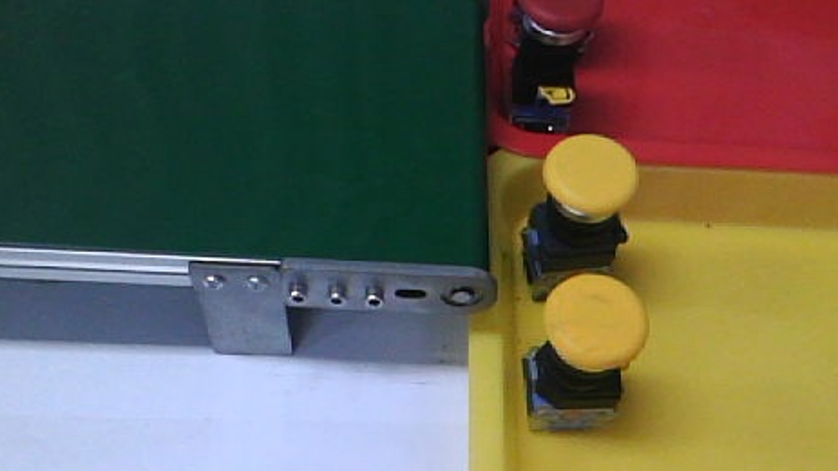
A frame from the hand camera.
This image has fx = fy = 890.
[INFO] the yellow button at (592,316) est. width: 36 mm
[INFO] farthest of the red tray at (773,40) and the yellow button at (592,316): the red tray
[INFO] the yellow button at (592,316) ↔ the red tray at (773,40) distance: 273 mm
